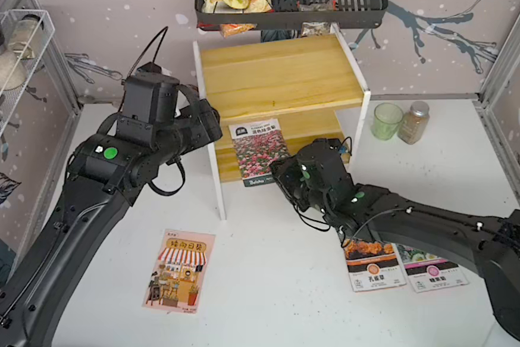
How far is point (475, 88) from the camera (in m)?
1.263
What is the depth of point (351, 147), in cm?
86.7
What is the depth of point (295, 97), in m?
0.770
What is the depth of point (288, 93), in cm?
78.2
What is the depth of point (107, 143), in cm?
50.6
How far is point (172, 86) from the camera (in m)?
0.547
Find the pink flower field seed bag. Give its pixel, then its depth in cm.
(256, 144), 92.3 cm
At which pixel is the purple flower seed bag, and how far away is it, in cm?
(426, 271), 90.8 cm
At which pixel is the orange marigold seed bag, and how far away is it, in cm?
(372, 265), 92.1 cm
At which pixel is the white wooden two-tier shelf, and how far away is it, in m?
(315, 87), 0.792 m
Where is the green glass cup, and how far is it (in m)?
(387, 116), 1.139 m
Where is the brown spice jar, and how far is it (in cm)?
(413, 124), 107.3 cm
